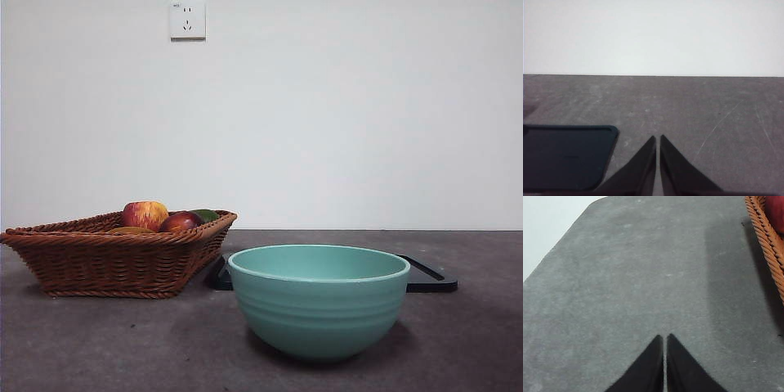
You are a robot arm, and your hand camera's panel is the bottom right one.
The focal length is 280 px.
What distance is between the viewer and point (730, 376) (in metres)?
0.239

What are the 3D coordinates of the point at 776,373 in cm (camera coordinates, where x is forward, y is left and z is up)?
(23.2, -9.9, -6.4)

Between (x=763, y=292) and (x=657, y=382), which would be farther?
(x=763, y=292)

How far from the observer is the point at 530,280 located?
0.445 meters

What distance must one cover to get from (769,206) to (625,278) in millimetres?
212

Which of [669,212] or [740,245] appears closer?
[740,245]

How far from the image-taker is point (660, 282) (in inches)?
14.49

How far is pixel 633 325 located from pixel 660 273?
9.9 cm

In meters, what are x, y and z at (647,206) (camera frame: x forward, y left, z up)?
(0.621, 0.013, 0.195)

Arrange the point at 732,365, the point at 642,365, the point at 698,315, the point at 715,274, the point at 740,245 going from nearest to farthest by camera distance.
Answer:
the point at 642,365 < the point at 732,365 < the point at 698,315 < the point at 715,274 < the point at 740,245

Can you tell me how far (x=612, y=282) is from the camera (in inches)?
15.39

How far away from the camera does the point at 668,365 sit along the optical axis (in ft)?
0.360

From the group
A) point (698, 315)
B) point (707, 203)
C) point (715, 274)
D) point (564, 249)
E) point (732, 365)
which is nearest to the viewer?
point (732, 365)

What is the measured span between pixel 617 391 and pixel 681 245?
373mm

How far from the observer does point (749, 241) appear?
400 mm

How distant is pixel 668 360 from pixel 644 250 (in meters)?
0.353

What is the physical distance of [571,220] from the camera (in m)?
0.777

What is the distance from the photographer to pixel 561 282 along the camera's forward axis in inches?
16.60

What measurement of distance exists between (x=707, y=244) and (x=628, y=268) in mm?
124

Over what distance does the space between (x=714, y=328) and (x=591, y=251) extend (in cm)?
28.0

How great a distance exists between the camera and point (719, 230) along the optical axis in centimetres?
45.0

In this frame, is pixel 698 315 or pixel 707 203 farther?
pixel 707 203

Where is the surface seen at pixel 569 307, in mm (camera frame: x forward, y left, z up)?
(366, 105, -17)
